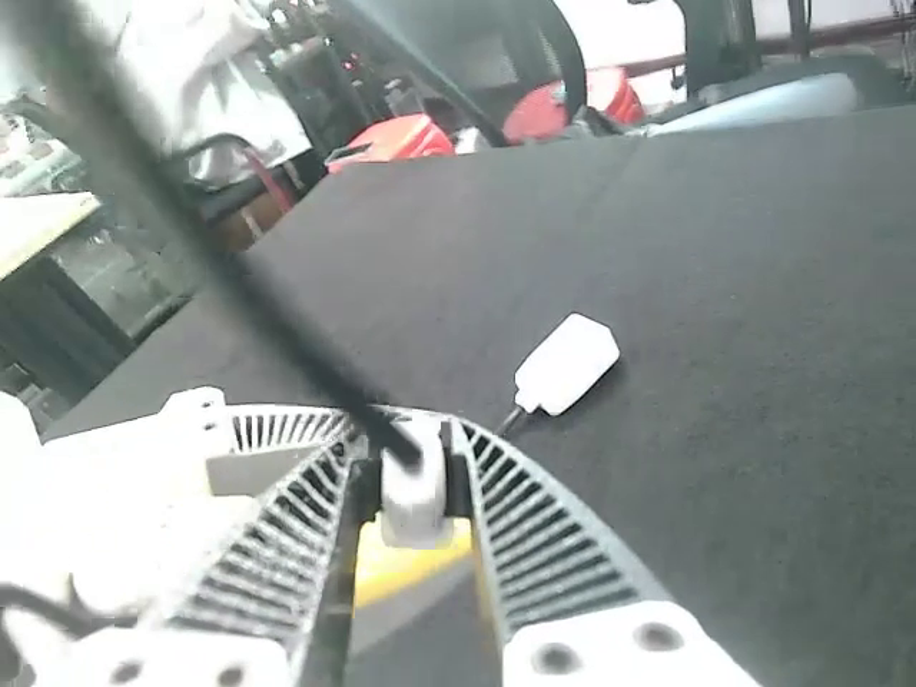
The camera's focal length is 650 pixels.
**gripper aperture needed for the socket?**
33 millimeters

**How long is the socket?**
59 millimeters

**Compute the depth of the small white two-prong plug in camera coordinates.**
115 millimeters

